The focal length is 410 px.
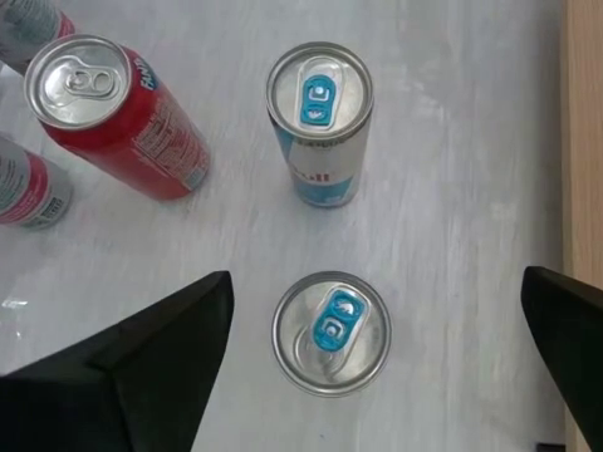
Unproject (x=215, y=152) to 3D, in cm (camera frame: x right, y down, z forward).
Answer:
(-6.9, -6.0, 34.1)

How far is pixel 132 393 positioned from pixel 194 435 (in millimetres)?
29

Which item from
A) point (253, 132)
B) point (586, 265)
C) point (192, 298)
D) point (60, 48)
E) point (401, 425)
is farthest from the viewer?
point (253, 132)

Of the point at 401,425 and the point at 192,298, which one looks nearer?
the point at 192,298

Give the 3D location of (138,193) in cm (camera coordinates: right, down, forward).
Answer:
(-12.9, -2.6, 34.0)

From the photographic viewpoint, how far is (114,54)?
0.723 ft

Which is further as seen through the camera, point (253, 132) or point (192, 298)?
point (253, 132)

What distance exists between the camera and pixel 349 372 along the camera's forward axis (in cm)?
17.0

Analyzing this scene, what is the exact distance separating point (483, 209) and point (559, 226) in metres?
0.062

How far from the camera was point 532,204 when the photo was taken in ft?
1.017

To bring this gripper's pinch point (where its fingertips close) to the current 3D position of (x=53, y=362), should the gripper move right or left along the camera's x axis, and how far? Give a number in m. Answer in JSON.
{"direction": "left", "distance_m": 0.058}

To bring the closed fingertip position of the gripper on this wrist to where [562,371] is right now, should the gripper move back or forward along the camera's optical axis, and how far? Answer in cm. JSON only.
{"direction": "back", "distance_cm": 2.2}

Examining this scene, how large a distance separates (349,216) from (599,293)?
0.792ft

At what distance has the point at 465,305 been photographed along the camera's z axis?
0.299 m

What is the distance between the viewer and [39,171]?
304mm

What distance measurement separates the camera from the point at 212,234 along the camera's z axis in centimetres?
32.7

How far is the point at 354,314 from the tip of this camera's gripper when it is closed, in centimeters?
6.9

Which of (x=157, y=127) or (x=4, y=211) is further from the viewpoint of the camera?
(x=4, y=211)

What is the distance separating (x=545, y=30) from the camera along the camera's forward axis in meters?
0.341

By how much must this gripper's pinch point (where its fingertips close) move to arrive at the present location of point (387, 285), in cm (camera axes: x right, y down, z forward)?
(4.5, 2.7, 19.9)

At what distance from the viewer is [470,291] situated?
11.84 inches

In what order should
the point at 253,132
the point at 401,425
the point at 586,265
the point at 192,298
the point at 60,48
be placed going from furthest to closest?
the point at 253,132 > the point at 401,425 > the point at 586,265 > the point at 60,48 > the point at 192,298

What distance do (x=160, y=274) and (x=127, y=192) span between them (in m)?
0.073

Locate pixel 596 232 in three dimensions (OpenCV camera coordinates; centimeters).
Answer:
(20.0, 0.5, 25.8)

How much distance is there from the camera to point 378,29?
0.354m

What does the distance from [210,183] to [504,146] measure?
24.2 centimetres

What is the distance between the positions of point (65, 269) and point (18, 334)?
5.7 cm
